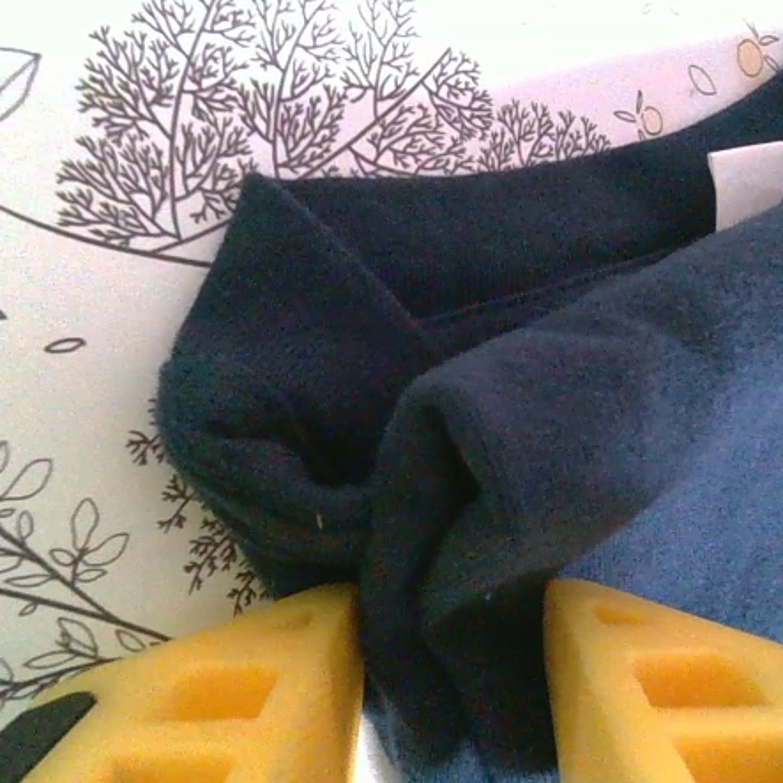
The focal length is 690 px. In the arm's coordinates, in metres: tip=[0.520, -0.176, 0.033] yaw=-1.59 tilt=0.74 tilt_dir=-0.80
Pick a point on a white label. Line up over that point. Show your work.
White label: at (748, 174)
Going straight down, the gripper lands at: (455, 611)
Error right in the picture ≈ 0.070 m
Error up in the picture ≈ 0.071 m
Picture right, in the arm's axes = (cos(yaw), sin(yaw)) = (cos(-1.59), sin(-1.59)) = (-0.019, -1.000)
Picture up, in the arm's axes = (-sin(yaw), cos(yaw)) = (1.000, -0.019)
Move = error right * picture right + error up * picture up = 0.070 * (-0.019, -1.000) + 0.071 * (1.000, -0.019) = (0.070, -0.071) m
Goal = tip + move = (0.520, -0.176) + (0.070, -0.071) = (0.590, -0.247) m
Distance to move = sqrt(0.070^2 + (-0.071)^2) = 0.100 m
Lined up to begin with (within 0.02 m)? 0.100 >= 0.02, so no
